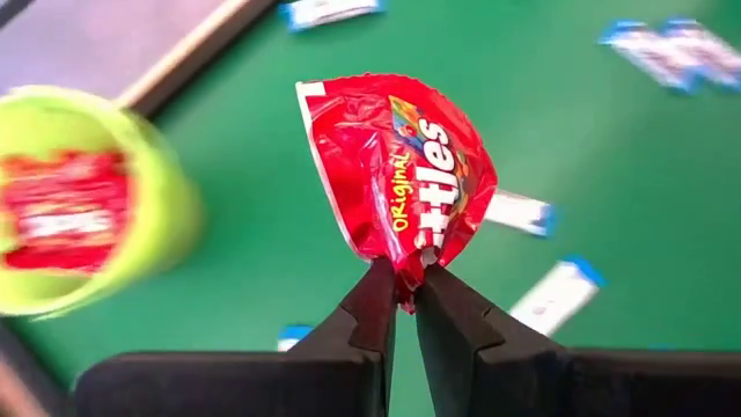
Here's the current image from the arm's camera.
I need the actual distance from the red packet @ 405,167 to the white-and-blue candy bar @ 631,38, not the on-screen one.
(A) 388 mm
(B) 1738 mm
(C) 821 mm
(D) 3677 mm
-> A
Can you tell whether the white-and-blue candy bar @ 631,38 is broader than 92 mm?
(A) No
(B) Yes
-> A
Of the two, the lime green bucket and the white-and-blue candy bar @ 631,38, which one is farther back?
(A) the white-and-blue candy bar
(B) the lime green bucket
-> A
What's the biggest dimension of the white-and-blue candy bar @ 631,38?
(A) 48 mm
(B) 23 mm
(C) 97 mm
(D) 197 mm
-> C
